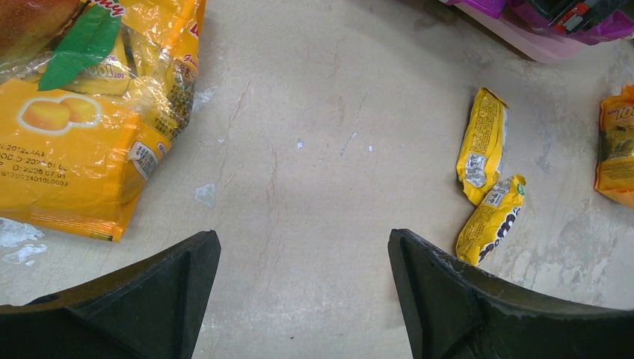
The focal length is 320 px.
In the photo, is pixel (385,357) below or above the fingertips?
Below.
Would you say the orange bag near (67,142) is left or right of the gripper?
Left.
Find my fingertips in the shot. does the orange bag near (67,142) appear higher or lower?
Higher.
